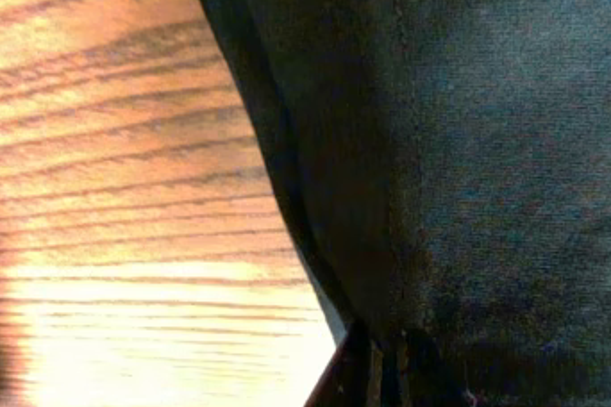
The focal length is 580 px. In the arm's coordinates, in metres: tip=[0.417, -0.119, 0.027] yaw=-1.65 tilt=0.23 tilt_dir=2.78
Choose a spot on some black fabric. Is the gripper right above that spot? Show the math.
Black fabric: pixel (590, 34)
Where the gripper would land: (396, 231)
Error right in the image ≈ 0.030 m
Error up in the image ≈ 0.043 m
Image right, in the arm's axes = (cos(yaw), sin(yaw)) = (cos(-1.65), sin(-1.65)) = (-0.079, -0.997)
Image up, in the arm's axes = (-sin(yaw), cos(yaw)) = (0.997, -0.079)
Move = error right × image right + error up × image up = 0.030 × (-0.079, -0.997) + 0.043 × (0.997, -0.079) = (0.041, -0.033) m
New position = tip + move = (0.417, -0.119) + (0.041, -0.033) = (0.458, -0.152) m
Distance to move = √(0.041² + (-0.033)²) = 0.053 m
Lined up (within 0.02 m)? 0.053 ≥ 0.02, so no
